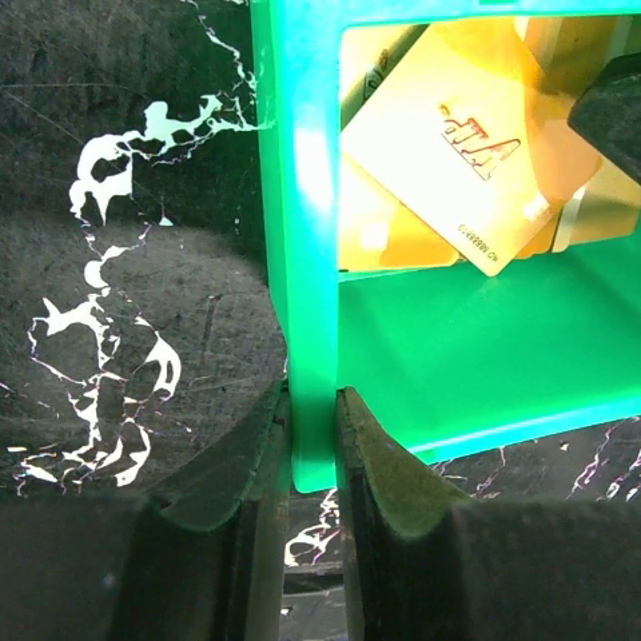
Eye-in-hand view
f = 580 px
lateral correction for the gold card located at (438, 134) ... Right.
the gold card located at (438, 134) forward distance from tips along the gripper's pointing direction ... 2.6 inches.
